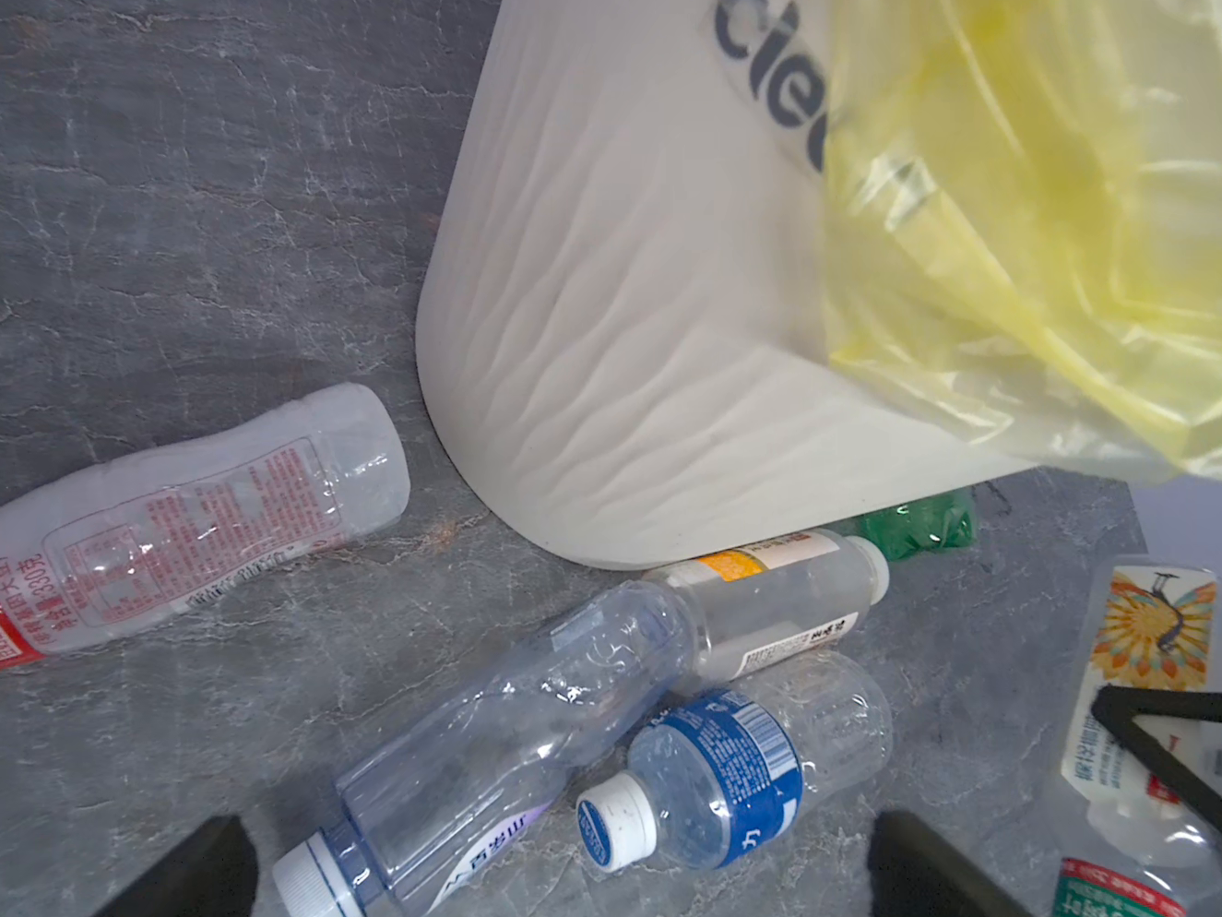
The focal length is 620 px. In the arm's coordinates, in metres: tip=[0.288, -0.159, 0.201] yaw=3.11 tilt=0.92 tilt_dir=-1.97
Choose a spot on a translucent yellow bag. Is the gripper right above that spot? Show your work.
Translucent yellow bag: at (1123, 145)
Spot straight below the gripper: (366, 803)
Error right in the picture ≈ 0.047 m
Error up in the picture ≈ 0.082 m
Picture right, in the arm's axes = (cos(yaw), sin(yaw)) = (cos(3.11), sin(3.11)) = (-1.000, 0.032)
Picture up, in the arm's axes = (-sin(yaw), cos(yaw)) = (-0.032, -1.000)
Move = error right × picture right + error up × picture up = 0.047 × (-1.000, 0.032) + 0.082 × (-0.032, -1.000) = (-0.050, -0.080) m
Goal = tip + move = (0.288, -0.159) + (-0.050, -0.080) = (0.238, -0.239) m
Distance to move = √((-0.050)² + (-0.080)²) = 0.094 m
Lined up (within 0.02 m)? 0.094 ≥ 0.02, so no
